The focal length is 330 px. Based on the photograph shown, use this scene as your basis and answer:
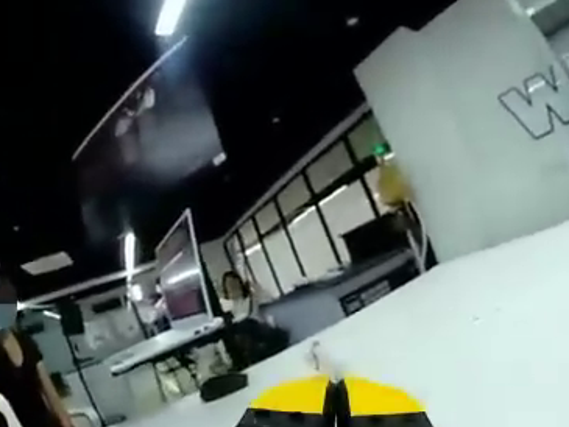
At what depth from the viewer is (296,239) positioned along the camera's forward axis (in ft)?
17.14

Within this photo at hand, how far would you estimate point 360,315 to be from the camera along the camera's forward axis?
0.83 meters

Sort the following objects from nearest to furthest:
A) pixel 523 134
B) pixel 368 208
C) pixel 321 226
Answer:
pixel 523 134
pixel 368 208
pixel 321 226

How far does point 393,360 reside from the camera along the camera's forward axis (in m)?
0.41

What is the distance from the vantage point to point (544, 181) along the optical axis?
192.7cm

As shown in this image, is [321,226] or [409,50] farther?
[321,226]

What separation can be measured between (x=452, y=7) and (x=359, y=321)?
2.89m

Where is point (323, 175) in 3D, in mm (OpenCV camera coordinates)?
(551, -545, 4659)

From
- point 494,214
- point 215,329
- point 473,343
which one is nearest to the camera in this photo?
point 473,343

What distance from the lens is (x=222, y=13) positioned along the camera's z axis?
2.02m

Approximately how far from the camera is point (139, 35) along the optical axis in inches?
73.39

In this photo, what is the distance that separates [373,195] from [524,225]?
2.12 metres

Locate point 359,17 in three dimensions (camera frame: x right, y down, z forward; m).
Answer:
(0.599, -1.723, 2.468)

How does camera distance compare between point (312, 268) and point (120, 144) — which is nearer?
point (120, 144)

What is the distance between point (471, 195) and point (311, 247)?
287.6cm

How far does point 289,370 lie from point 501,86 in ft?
8.67

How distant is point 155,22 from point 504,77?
8.636 feet

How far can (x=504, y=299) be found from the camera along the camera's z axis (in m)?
0.42

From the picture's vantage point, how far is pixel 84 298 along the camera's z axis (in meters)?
4.68

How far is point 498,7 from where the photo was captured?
1.92 m

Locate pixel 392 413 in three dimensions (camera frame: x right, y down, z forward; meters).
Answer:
(0.028, 0.056, 0.075)

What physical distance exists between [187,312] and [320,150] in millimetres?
3900
